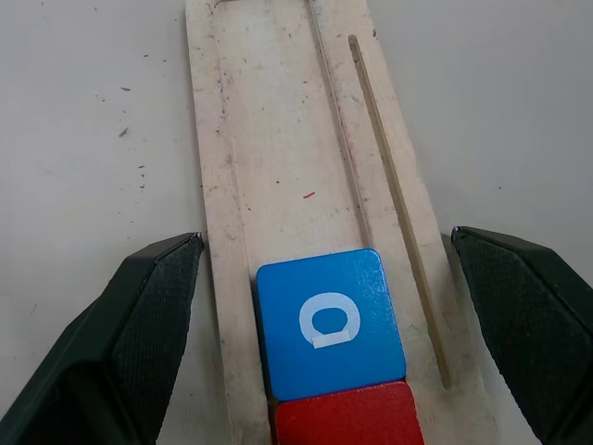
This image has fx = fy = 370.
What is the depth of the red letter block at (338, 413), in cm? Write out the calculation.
True size ≈ 3.1 cm
Edge pixels: (274, 413), (415, 413)
Size in the image = 415 - 274 = 141 px
Distance from the camera = focal length · true size / size in the image = 370 · 3.1 / 141 = 8.1 cm
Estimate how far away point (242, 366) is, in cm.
8.7
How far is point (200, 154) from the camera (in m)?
0.105
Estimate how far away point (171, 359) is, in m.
0.078
